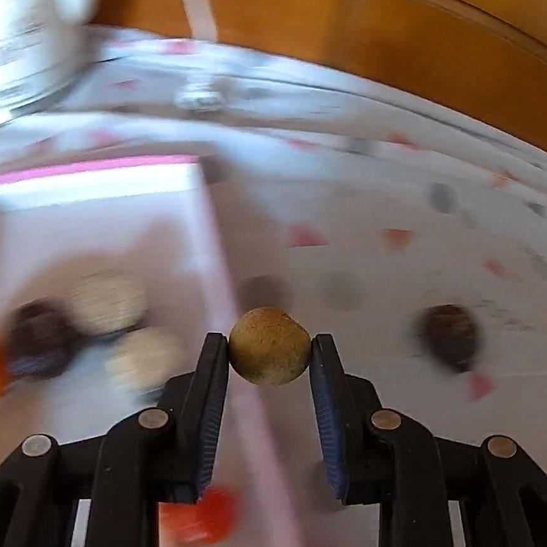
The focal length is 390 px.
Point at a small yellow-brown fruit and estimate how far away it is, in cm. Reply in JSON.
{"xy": [268, 346], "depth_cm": 10.8}
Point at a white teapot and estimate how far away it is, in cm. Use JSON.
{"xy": [9, 25], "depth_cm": 24.5}
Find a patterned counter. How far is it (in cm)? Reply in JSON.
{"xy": [522, 246], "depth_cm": 34.1}
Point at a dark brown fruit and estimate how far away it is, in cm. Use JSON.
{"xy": [451, 334], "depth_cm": 22.8}
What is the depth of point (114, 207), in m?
0.258
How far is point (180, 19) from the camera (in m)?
0.387
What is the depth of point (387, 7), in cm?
35.6
